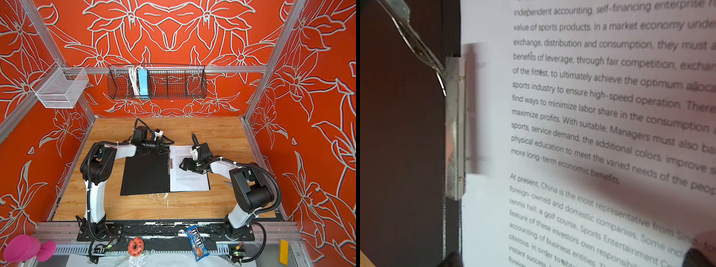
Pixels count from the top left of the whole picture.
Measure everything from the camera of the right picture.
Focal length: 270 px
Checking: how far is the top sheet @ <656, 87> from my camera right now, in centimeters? 9.4 cm
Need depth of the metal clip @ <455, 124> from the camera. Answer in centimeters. 16.7 cm
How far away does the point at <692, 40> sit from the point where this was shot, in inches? 3.3 in
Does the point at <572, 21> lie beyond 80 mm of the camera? yes
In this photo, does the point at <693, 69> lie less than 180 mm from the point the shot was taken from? yes
